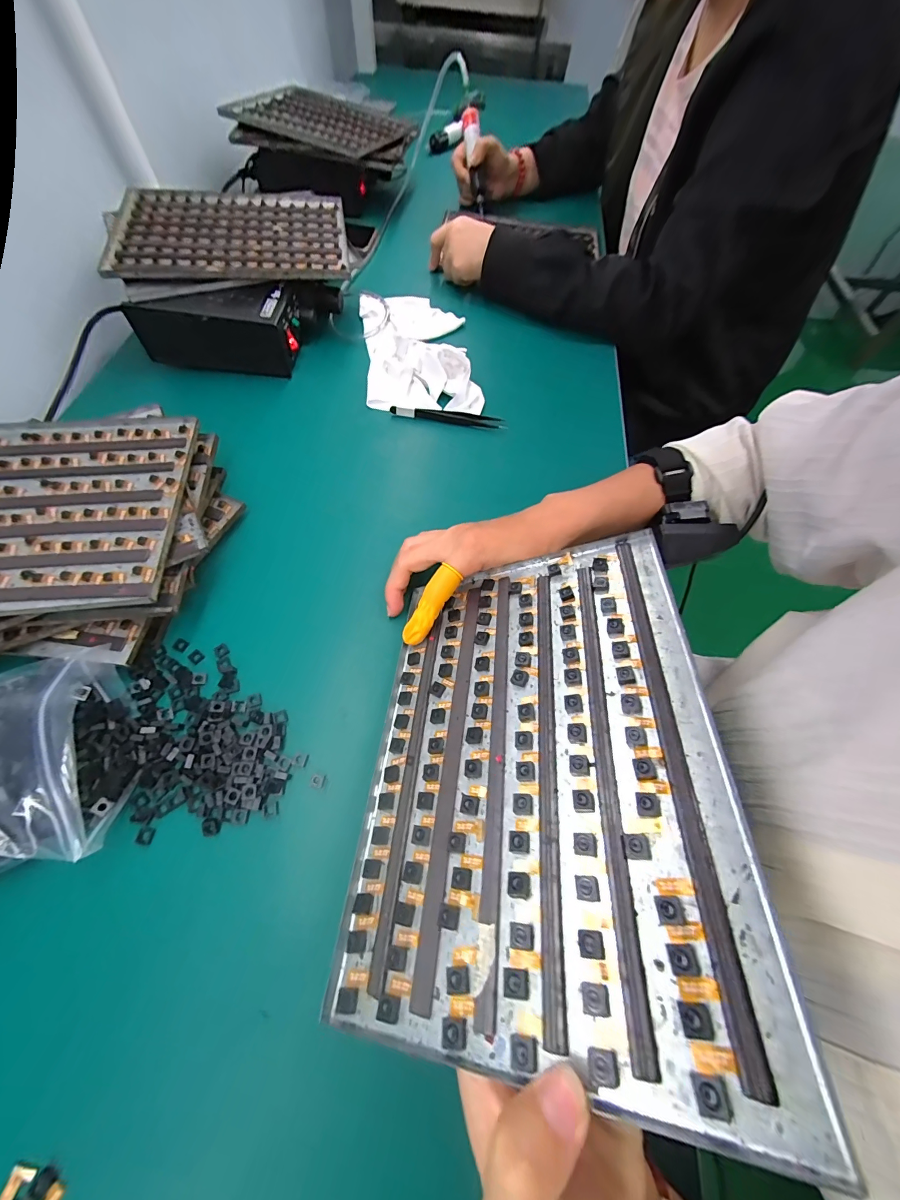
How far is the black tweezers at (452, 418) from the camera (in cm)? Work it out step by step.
Edge pixels: (390, 409), (502, 424)
Actual span across the view ≈ 12.2 cm
Span in pixels = √((502 - 390)² + (424 - 409)²) = 113 px
Focal length ≈ 390 px
Distance from the camera = focal length · actual span / span in pixels = 390 · 12.2 / 113 = 42.1 cm
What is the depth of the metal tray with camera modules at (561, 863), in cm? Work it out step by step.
Edge pixels: (639, 531), (854, 1195)
Actual span across the view ≈ 38.3 cm
Span in pixels = √((854 - 639)² + (1195 - 531)²) = 698 px
Distance from the camera = focal length · actual span / span in pixels = 390 · 38.3 / 698 = 21.4 cm
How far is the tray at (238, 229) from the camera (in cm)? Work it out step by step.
Edge pixels: (108, 234), (347, 241)
Actual span across the view ≈ 27.9 cm
Span in pixels = √((347 - 108)² + (241 - 234)²) = 239 px
Distance from the camera = focal length · actual span / span in pixels = 390 · 27.9 / 239 = 45.5 cm
